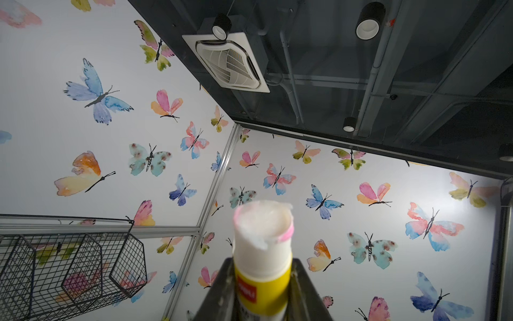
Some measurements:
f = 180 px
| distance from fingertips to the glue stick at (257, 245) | 3.9 cm |
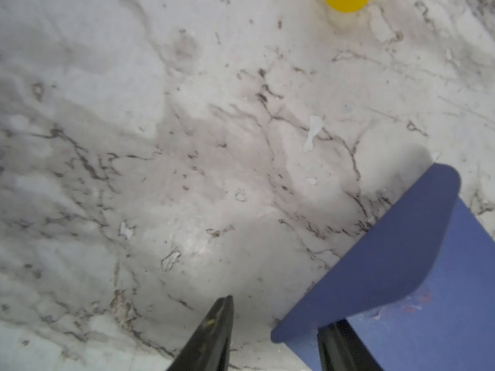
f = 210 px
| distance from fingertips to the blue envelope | 8.4 cm |
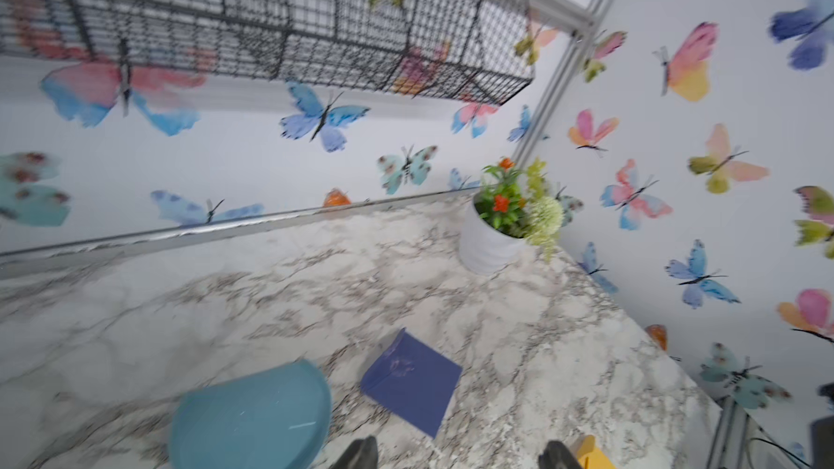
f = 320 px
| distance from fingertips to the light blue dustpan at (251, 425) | 33.7 cm |
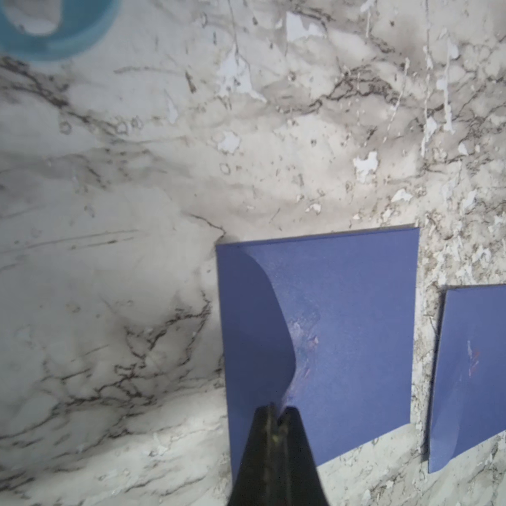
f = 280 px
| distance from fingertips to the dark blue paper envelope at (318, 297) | 5.4 cm |
